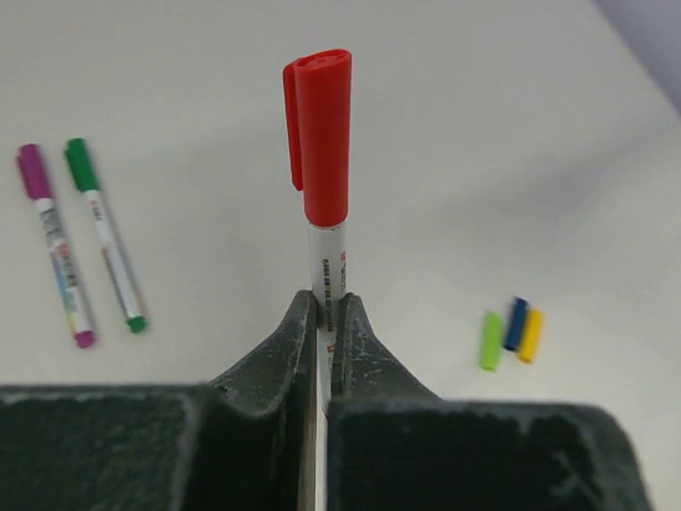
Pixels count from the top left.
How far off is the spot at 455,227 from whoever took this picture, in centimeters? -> 39.9 centimeters
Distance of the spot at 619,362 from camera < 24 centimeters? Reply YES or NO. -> NO
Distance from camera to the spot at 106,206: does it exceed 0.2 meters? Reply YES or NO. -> YES
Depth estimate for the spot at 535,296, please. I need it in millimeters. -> 393 millimeters
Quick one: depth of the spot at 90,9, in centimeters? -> 38.9 centimeters
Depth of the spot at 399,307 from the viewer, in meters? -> 0.356 meters
